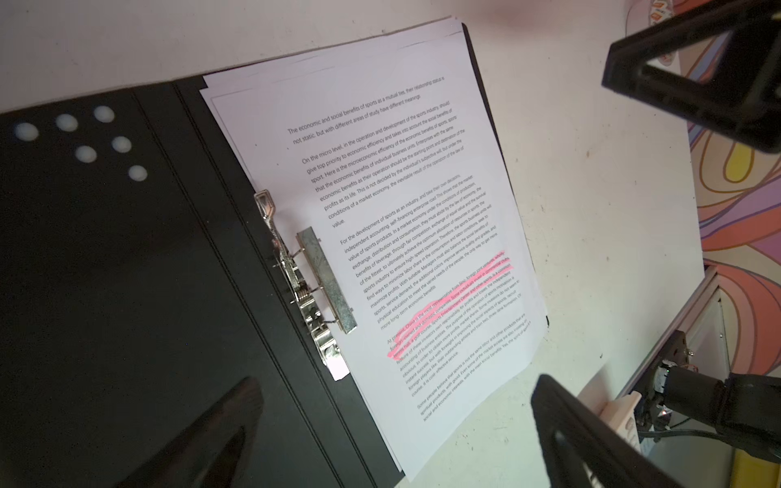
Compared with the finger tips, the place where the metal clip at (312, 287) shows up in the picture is higher.
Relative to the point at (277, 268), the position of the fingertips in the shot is lower.
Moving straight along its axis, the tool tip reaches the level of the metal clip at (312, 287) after 0.09 m.
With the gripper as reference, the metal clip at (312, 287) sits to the left.
